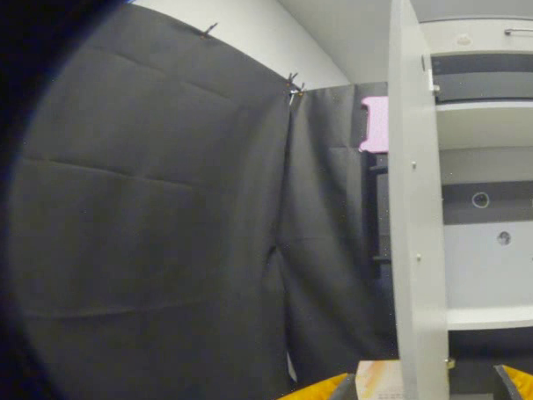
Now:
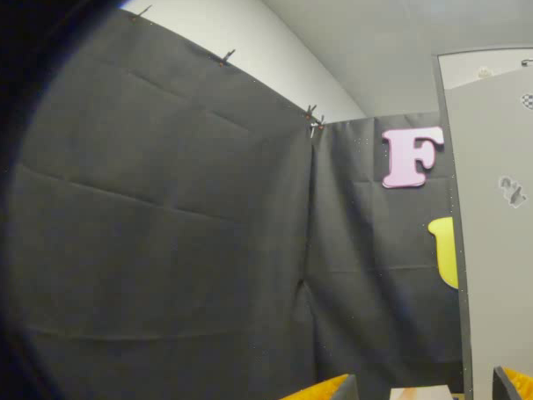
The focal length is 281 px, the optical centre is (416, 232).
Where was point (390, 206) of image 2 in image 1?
[365, 171]
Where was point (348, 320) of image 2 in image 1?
[319, 288]
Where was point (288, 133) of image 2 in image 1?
[266, 100]
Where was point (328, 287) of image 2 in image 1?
[301, 254]
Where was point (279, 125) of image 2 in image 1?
[258, 93]
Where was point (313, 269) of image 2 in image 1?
[287, 235]
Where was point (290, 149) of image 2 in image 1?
[267, 116]
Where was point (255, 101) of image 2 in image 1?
[233, 72]
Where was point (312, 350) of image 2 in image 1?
[284, 321]
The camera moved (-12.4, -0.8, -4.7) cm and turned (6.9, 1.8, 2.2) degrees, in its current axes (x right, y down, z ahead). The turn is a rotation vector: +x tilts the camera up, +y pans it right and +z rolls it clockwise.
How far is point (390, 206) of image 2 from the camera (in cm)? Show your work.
Match in image 1: (365, 171)
Lens distortion: too large to triangulate
Depth by eye ≈ 103.0 cm
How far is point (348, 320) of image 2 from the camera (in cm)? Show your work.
Match in image 1: (319, 288)
Lens distortion: too large to triangulate
Depth by eye ≈ 97.1 cm
